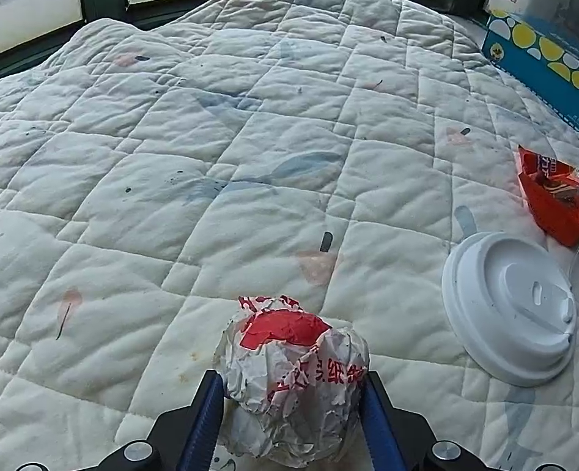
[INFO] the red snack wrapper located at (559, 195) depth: 219 millimetres
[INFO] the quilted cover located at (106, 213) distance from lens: 197 millimetres
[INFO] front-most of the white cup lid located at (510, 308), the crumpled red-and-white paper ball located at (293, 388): The crumpled red-and-white paper ball
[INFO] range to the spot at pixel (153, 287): 171 millimetres
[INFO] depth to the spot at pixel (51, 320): 153 millimetres
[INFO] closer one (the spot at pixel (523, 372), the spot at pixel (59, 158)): The spot at pixel (523, 372)
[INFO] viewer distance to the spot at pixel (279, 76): 307 millimetres
